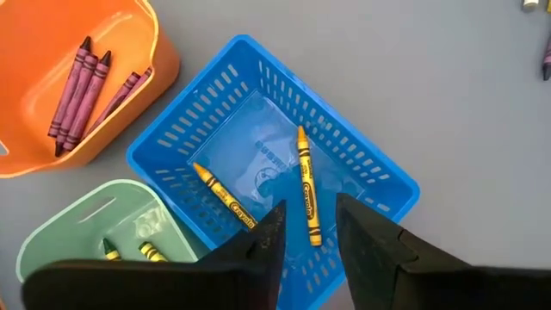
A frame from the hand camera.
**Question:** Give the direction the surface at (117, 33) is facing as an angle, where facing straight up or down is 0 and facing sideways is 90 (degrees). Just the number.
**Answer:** 4

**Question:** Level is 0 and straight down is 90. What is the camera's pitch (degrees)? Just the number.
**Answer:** 83

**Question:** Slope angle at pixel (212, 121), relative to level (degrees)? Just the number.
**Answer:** 77

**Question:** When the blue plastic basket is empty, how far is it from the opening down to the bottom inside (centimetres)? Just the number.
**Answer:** 6

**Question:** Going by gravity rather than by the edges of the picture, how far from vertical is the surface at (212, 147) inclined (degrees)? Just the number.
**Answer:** 89

